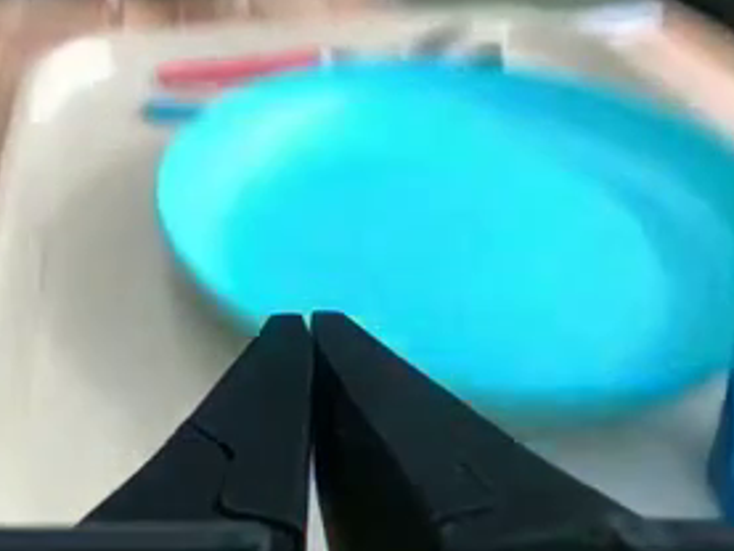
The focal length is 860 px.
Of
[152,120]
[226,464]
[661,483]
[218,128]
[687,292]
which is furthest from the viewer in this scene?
[152,120]

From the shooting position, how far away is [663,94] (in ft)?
1.595

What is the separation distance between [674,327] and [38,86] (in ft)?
1.117

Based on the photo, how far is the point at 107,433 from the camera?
280mm

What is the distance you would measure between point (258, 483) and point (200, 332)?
268 mm

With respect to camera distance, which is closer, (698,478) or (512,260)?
(698,478)

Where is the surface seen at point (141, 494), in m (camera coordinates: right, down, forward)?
(-0.017, 0.016, 0.063)

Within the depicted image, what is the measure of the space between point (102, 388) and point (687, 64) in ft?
1.456

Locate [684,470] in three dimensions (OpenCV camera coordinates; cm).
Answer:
(9.8, 6.1, 29.7)

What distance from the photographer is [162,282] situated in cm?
34.9

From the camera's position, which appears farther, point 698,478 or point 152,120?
point 152,120

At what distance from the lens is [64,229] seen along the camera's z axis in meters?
0.374

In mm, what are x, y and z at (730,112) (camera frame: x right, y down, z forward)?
(203, -94, 522)

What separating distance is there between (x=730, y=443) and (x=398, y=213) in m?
0.170

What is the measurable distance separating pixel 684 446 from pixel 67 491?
19.9 centimetres

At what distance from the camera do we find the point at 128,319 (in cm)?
32.8

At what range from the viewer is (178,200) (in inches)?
13.77

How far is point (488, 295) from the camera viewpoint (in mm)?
354

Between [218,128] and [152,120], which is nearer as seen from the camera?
[218,128]

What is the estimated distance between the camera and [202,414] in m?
0.077

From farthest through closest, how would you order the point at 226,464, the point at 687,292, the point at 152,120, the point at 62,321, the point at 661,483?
1. the point at 152,120
2. the point at 687,292
3. the point at 62,321
4. the point at 661,483
5. the point at 226,464

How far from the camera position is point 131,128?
1.495ft

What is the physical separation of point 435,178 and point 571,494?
357 millimetres
